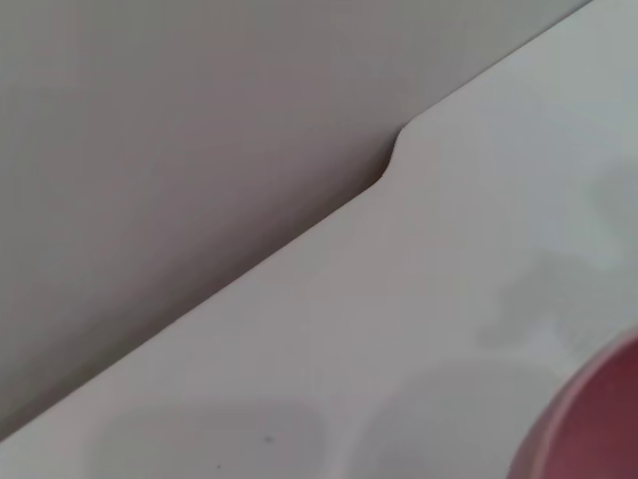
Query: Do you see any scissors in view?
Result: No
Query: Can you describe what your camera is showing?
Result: A white surface with a notched edge meets a plain greyish wall, with soft shadows on the surface and part of a pinkish-red rounded object in the lower right corner.
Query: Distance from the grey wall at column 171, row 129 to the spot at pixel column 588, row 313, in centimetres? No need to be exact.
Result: 23
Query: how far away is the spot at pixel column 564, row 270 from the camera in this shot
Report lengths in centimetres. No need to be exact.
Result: 37
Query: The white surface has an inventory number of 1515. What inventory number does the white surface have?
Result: The white surface's inventory number is 1515.
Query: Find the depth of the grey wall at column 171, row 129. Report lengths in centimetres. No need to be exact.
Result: 30
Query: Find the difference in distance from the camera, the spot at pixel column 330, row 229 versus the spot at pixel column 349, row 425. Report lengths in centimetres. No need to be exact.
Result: 7
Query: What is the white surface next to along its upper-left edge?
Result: A plain greyish wall
